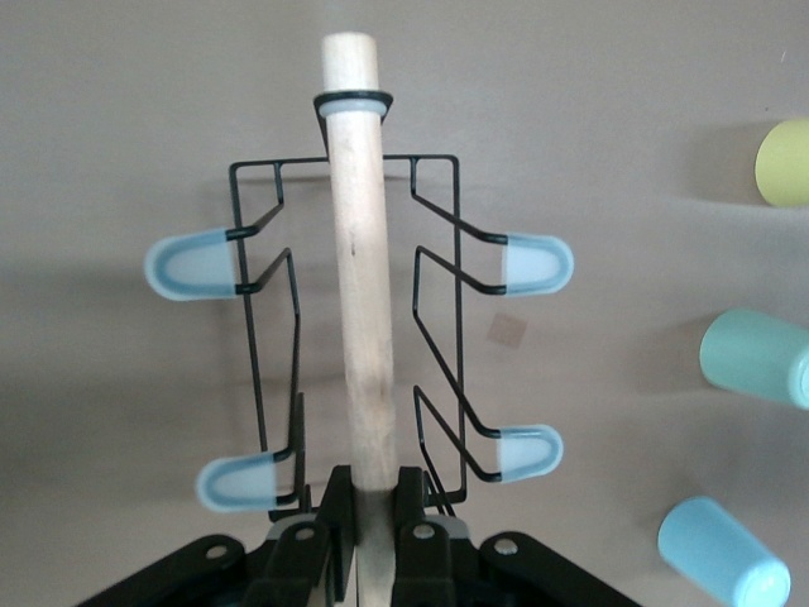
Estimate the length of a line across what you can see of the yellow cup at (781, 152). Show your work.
Actual span ~ 6.9 cm
Opposite edges: (781, 123), (781, 206)
Apparent span = 206 - 123 = 83 px
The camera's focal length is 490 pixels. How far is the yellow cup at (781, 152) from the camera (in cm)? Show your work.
Depth = focal length * actual span / apparent span = 490 * 6.9 / 83 = 40.7 cm
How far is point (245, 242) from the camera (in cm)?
34.1
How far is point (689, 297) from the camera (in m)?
0.434
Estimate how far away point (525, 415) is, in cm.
42.0
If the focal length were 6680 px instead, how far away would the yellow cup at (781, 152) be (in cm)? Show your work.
Depth = focal length * actual span / apparent span = 6680 * 6.9 / 83 = 555.3 cm
